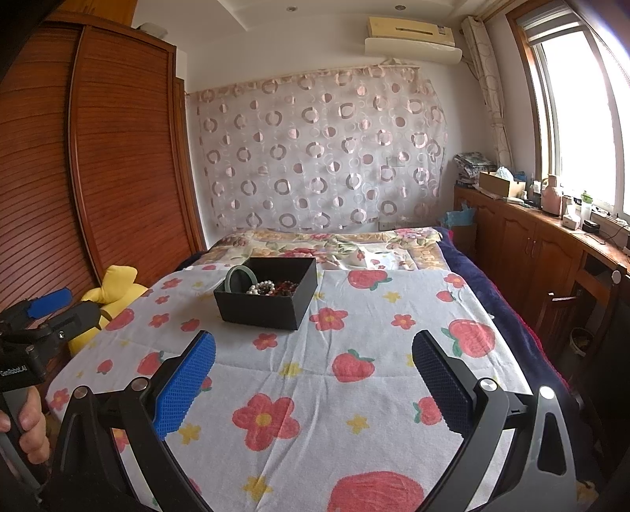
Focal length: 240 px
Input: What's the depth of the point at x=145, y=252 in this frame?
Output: Somewhere near 96.3 cm.
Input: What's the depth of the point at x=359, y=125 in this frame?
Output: Somewhere near 180.1 cm.
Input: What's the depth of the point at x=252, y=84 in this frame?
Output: Somewhere near 170.7 cm.
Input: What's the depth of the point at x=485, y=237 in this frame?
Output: Somewhere near 147.8 cm.
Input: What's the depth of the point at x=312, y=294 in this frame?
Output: Somewhere near 40.3 cm.
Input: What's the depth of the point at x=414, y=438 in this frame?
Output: Somewhere near 16.7 cm.
